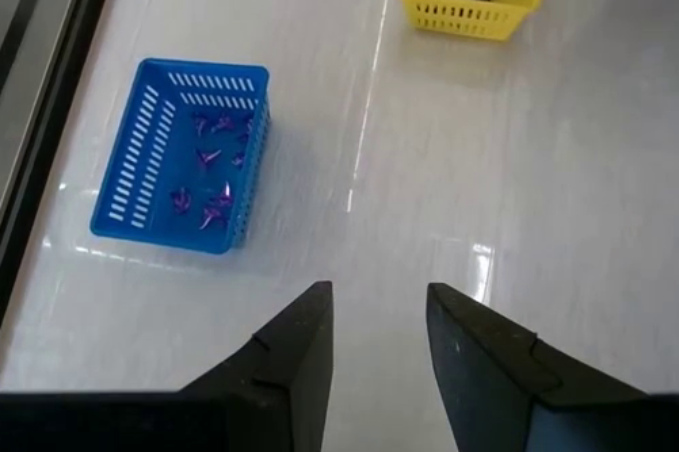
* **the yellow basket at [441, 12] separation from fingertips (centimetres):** 33.3
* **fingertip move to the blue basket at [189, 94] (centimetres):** left by 14.8, up by 3.2, forward by 31.2
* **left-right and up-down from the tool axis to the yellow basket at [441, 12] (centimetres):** right by 7.3, up by 9.8
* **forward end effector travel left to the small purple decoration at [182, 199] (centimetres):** 27.4
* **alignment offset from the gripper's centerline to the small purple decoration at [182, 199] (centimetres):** left by 15.1, down by 5.5
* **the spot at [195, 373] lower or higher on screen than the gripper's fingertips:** lower
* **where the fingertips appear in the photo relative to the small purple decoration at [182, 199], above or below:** below
